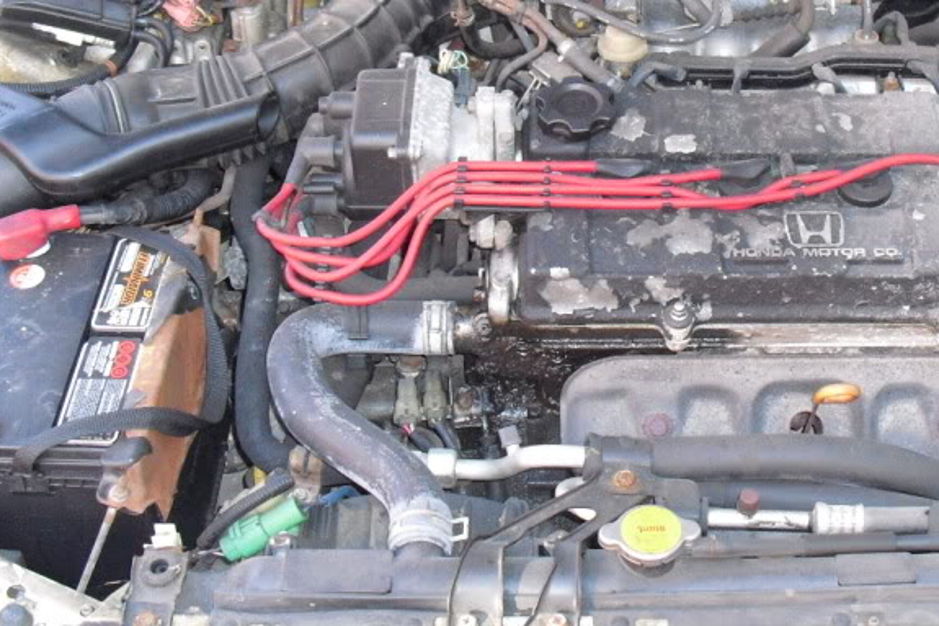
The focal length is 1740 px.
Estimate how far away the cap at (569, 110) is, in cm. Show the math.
Opposite edges: (532, 108), (617, 108)
Actual size ≈ 6.3 cm
Size in the image = 617 - 532 = 85 px
Depth = focal length · actual size / size in the image = 1740 · 6.3 / 85 = 129.0 cm
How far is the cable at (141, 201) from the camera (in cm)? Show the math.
Opposite edges: (81, 225), (222, 177)
Actual size ≈ 12.9 cm
Size in the image = √((222 - 81)² + (225 - 177)²) = 149 px
Depth = focal length · actual size / size in the image = 1740 · 12.9 / 149 = 150.6 cm
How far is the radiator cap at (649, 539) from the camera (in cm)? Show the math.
Opposite edges: (597, 534), (700, 534)
Actual size ≈ 6.1 cm
Size in the image = 700 - 597 = 103 px
Depth = focal length · actual size / size in the image = 1740 · 6.1 / 103 = 103.0 cm
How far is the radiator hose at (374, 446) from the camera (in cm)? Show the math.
Opposite edges: (396, 302), (396, 552)
Actual size ≈ 16.3 cm
Size in the image = 552 - 302 = 250 px
Depth = focal length · actual size / size in the image = 1740 · 16.3 / 250 = 113.4 cm
